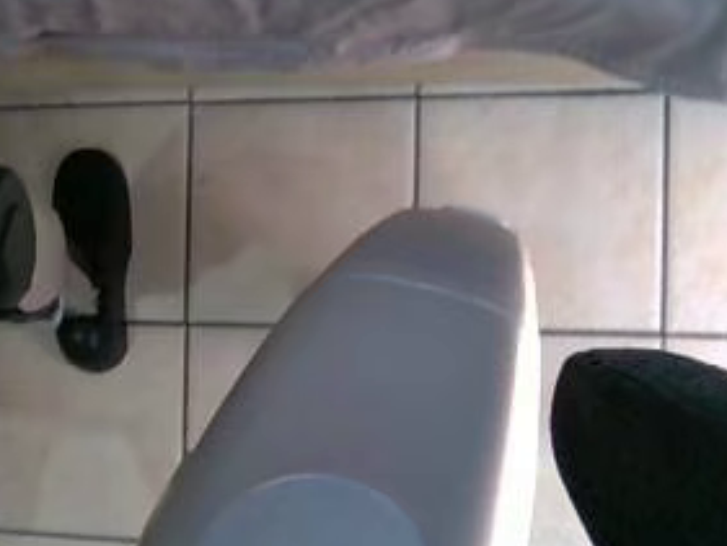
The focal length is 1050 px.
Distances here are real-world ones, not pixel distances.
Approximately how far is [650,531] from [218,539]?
0.486 ft

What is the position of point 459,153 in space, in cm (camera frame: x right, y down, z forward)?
(7.0, -9.1, 84.7)

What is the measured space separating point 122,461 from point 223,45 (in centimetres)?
47.6

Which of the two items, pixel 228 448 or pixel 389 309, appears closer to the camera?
pixel 228 448

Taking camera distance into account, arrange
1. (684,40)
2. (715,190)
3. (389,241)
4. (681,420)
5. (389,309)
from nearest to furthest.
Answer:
(681,420)
(389,309)
(389,241)
(684,40)
(715,190)

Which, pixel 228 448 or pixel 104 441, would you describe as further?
pixel 104 441

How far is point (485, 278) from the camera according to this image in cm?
34.2

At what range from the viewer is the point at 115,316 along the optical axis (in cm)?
85.7

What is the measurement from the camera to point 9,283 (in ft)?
1.727

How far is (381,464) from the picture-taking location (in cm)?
24.7

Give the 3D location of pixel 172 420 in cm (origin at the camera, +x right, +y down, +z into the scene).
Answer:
(-16.2, 12.5, 86.9)

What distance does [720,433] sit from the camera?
0.086 m

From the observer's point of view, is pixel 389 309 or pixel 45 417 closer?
pixel 389 309

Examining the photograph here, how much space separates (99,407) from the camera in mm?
873

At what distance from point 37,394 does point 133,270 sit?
0.459 feet

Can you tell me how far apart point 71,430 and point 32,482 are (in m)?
0.060

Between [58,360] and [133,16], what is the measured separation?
0.476 m

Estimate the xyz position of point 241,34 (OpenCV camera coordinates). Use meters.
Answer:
(-0.058, -0.110, 0.493)

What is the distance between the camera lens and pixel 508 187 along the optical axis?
2.777 ft

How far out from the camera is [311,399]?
0.264 metres

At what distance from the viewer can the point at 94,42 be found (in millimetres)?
504

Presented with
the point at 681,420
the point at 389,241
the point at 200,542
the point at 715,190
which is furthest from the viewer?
the point at 715,190

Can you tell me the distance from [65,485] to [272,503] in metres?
0.698
